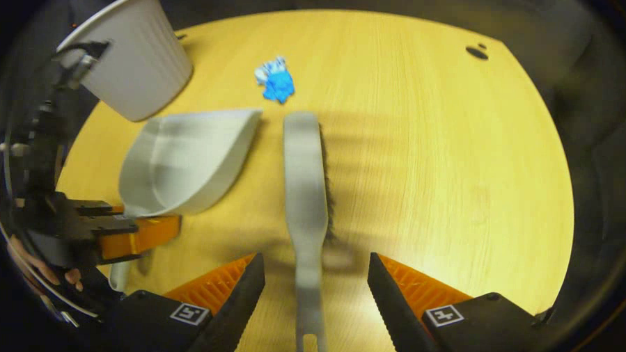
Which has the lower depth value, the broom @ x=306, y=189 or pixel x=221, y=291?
Pixel x=221, y=291.
